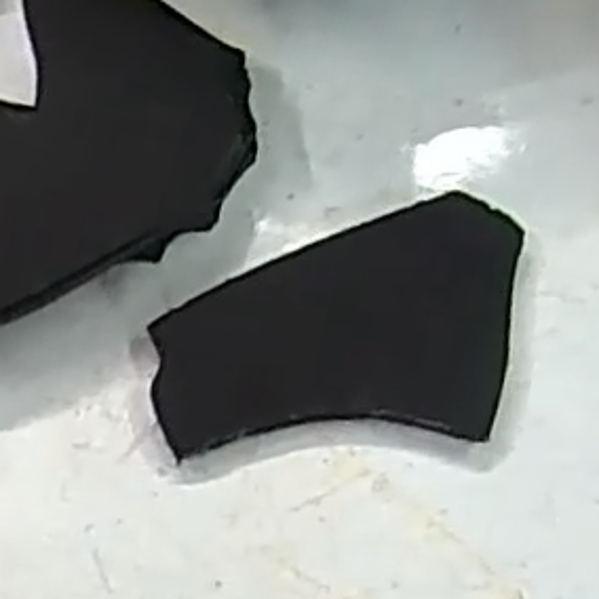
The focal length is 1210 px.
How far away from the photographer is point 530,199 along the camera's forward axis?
49.3cm

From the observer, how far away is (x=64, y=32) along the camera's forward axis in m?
0.518

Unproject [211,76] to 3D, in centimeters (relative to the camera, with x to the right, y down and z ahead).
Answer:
(-3.6, -9.2, 51.3)

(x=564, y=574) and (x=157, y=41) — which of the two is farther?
(x=157, y=41)

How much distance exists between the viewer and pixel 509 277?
474mm

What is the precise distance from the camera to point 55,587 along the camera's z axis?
430 mm

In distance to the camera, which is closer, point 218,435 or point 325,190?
point 218,435

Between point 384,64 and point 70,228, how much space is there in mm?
155

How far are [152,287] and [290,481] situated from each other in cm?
9.9

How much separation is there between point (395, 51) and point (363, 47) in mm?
15

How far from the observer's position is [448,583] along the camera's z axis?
0.423 m

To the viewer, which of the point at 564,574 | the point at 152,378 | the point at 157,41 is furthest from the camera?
the point at 157,41

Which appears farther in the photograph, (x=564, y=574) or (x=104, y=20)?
(x=104, y=20)

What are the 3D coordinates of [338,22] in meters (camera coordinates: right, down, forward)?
(0.018, -0.124, 0.556)

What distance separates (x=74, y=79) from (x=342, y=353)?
0.543ft

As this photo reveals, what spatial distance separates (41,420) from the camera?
1.518 feet

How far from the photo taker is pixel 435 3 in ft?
1.817

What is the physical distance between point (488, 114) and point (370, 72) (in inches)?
2.28

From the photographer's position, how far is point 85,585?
0.431 metres

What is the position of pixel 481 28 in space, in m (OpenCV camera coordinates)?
(0.080, -0.119, 0.541)

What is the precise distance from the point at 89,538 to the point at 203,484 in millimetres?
46

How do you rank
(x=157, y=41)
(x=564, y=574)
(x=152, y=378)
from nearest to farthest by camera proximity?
1. (x=564, y=574)
2. (x=152, y=378)
3. (x=157, y=41)

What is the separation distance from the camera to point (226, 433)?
45.2 centimetres
